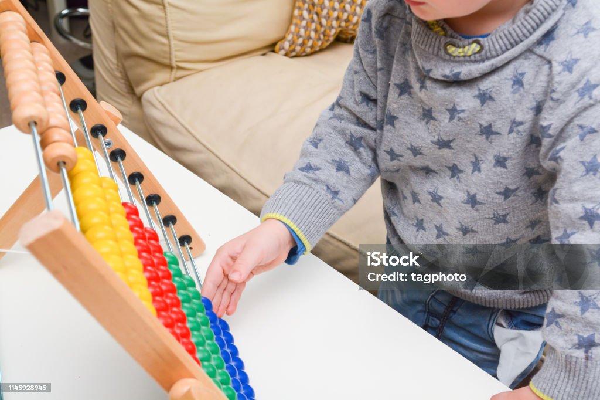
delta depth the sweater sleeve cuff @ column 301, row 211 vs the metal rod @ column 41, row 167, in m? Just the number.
0.298

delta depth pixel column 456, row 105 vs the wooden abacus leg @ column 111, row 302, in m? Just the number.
0.285

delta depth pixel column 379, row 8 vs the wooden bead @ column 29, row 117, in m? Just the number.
0.295

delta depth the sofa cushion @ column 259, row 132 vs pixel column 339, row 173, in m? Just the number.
0.433

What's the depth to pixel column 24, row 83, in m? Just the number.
0.757

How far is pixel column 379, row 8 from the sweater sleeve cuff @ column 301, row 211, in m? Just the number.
0.246

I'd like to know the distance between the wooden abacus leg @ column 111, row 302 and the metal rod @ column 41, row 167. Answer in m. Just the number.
0.129

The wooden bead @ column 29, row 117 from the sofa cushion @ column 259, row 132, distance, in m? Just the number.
0.794

